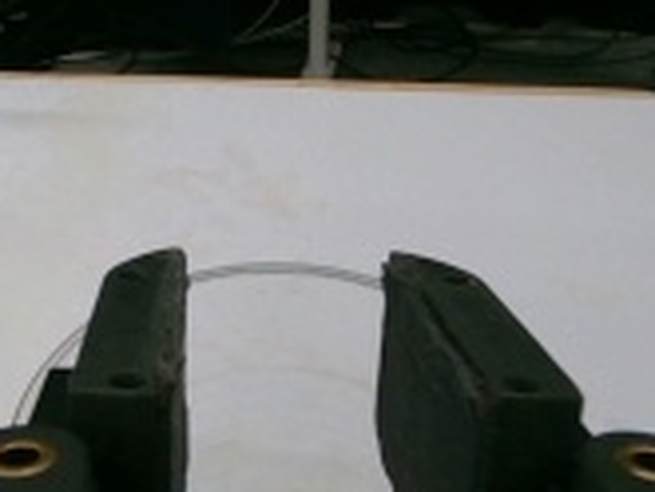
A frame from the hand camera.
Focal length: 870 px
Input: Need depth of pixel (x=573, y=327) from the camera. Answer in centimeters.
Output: 27.9
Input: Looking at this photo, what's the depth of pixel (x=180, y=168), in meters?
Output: 0.351
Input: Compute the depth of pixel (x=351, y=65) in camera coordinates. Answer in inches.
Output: 75.2
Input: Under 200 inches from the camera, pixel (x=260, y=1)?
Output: yes
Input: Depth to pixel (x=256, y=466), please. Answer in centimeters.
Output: 17.1
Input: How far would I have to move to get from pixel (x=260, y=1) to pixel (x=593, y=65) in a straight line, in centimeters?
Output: 71.0
